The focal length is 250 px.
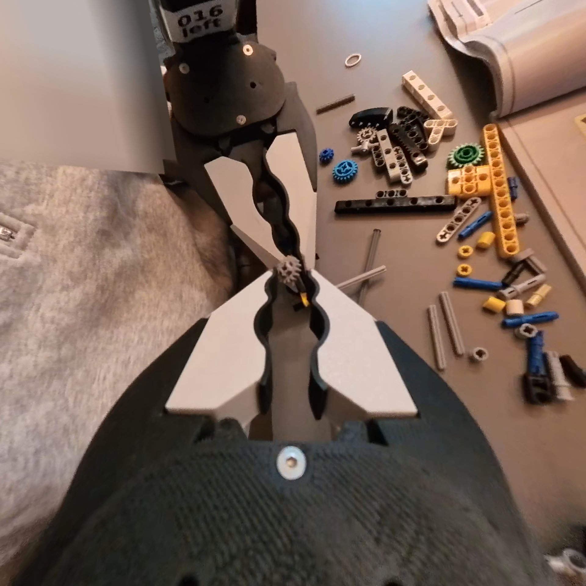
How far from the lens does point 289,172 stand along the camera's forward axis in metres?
0.16

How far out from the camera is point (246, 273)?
0.789 ft

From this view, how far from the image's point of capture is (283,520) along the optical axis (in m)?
0.04

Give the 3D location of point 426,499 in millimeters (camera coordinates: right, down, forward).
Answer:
(24, 38, 45)

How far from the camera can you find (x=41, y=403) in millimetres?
149

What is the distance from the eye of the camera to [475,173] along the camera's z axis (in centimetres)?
17.2

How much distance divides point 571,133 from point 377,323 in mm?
198

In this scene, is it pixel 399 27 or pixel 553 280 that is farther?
pixel 399 27

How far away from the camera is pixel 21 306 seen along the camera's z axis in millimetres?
151

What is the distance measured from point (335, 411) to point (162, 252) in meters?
0.20

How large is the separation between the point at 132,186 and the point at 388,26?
30.8 cm

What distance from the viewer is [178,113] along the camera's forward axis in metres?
0.15

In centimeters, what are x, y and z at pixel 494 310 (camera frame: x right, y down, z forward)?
(12.0, 1.1, 14.6)

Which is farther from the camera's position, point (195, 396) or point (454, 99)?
point (454, 99)

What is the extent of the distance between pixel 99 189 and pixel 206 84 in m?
0.11

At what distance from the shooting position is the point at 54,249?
0.532ft

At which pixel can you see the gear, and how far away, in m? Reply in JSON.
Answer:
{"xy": [287, 269], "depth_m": 0.156}

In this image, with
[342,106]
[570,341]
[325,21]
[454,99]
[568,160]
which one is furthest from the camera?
[325,21]

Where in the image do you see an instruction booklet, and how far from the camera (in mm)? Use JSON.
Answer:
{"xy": [523, 47], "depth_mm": 161}
